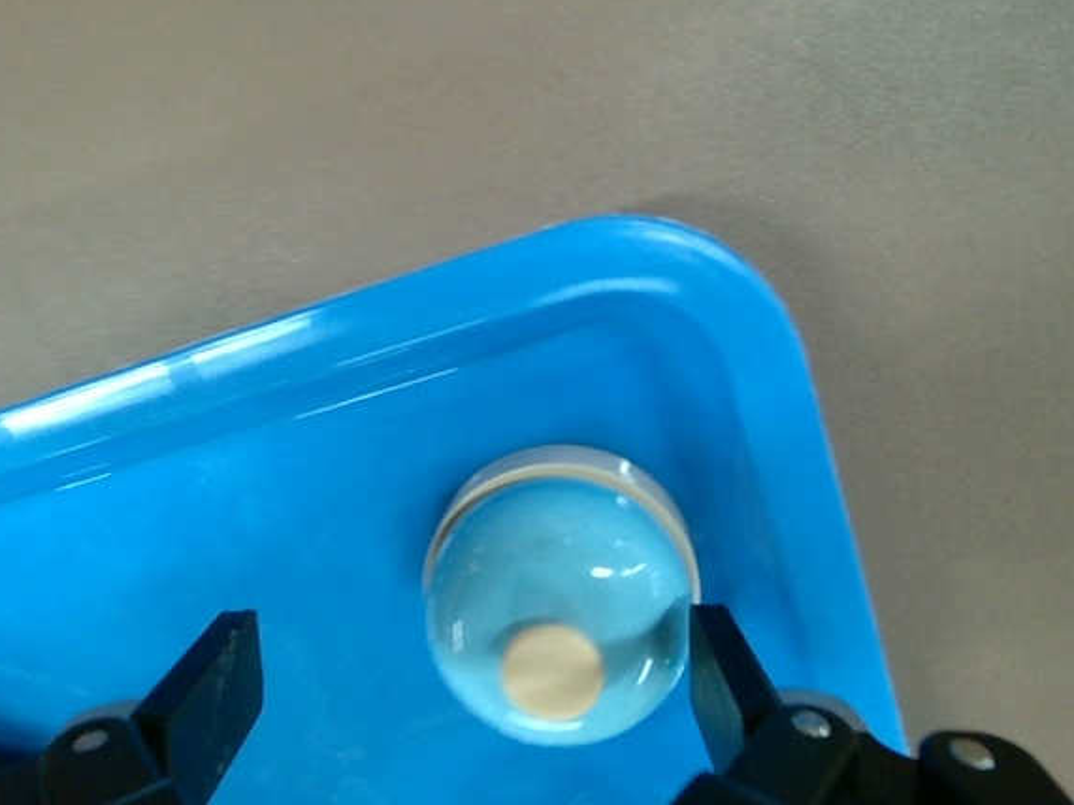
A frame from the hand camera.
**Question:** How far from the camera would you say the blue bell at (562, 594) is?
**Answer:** 5.6in.

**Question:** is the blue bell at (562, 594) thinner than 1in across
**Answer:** No.

